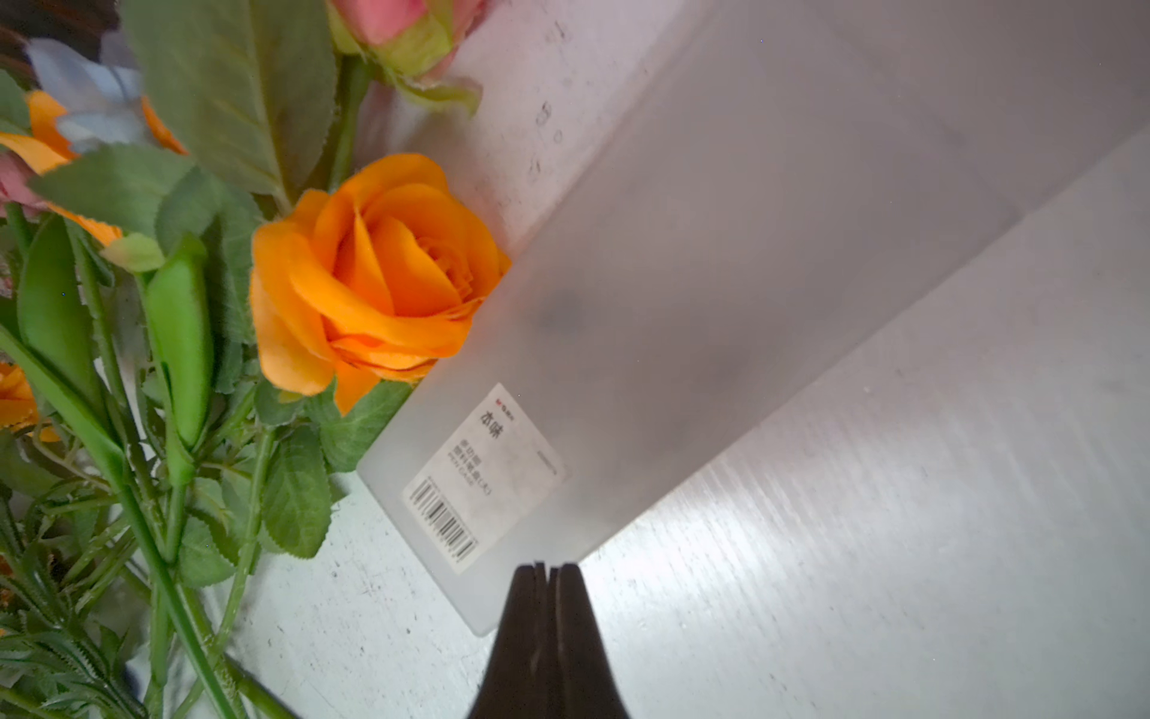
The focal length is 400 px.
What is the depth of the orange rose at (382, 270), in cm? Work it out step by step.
True span ≈ 6.7 cm
Endpoints: (260, 360), (467, 209)
Span in pixels = √((467 - 260)² + (360 - 209)²) = 256 px
Depth = focal length · true span / span in pixels = 400 · 6.7 / 256 = 10.5 cm
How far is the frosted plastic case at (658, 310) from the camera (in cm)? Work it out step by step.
True span ≈ 7.1 cm
Endpoints: (569, 195), (749, 427)
Span in pixels = √((749 - 569)² + (427 - 195)²) = 294 px
Depth = focal length · true span / span in pixels = 400 · 7.1 / 294 = 9.7 cm
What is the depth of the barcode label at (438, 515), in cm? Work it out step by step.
True span ≈ 2.6 cm
Endpoints: (417, 487), (468, 555)
Span in pixels = √((468 - 417)² + (555 - 487)²) = 85 px
Depth = focal length · true span / span in pixels = 400 · 2.6 / 85 = 12.2 cm
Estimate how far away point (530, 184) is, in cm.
13.2
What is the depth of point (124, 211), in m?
0.114
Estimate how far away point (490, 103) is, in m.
0.133
